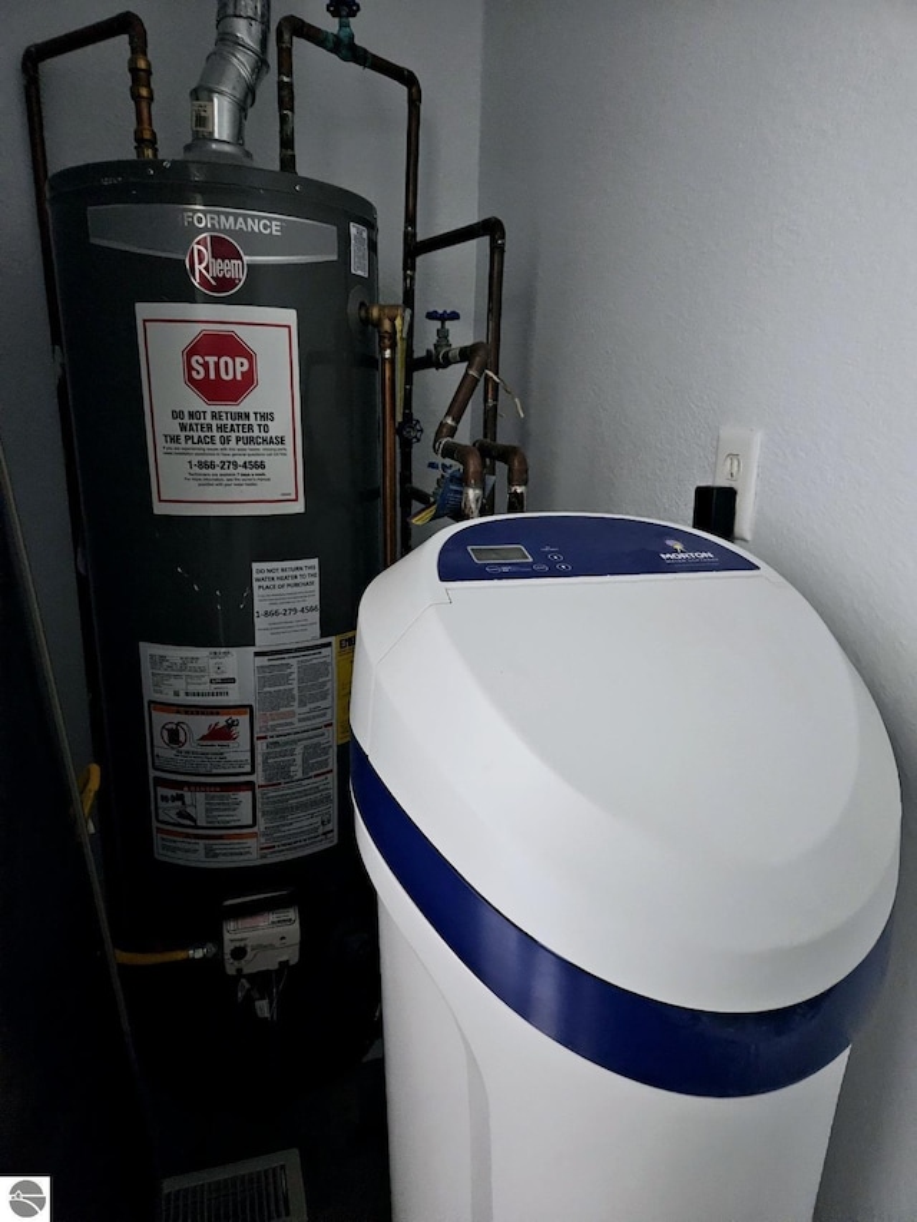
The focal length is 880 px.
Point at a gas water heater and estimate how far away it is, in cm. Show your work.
Position in the image: (228, 570)
Opposite edges: (221, 12), (257, 1072)
Size in pixels = √((257 − 221)² + (1072 − 12)²) = 1061 px
Actual size ≈ 138.4 cm
Distance from the camera = focal length × actual size ÷ size in pixels = 880 × 138.4 ÷ 1061 = 114.8 cm
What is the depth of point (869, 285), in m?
0.831
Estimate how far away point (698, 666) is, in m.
0.718
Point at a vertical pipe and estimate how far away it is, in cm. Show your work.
Position in the image: (39, 175)
Opposite edges: (73, 540), (95, 25)
Size in pixels = √((95 − 73)² + (540 − 25)²) = 515 px
Actual size ≈ 75.1 cm
Distance from the camera = focal length × actual size ÷ size in pixels = 880 × 75.1 ÷ 515 = 128.3 cm
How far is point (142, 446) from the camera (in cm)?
108.0
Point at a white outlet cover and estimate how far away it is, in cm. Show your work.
Position in the image: (740, 473)
Opposite edges: (735, 424), (745, 542)
Size in pixels = √((745 − 735)² + (542 − 424)²) = 118 px
Actual size ≈ 13.4 cm
Distance from the camera = focal length × actual size ÷ size in pixels = 880 × 13.4 ÷ 118 = 99.9 cm
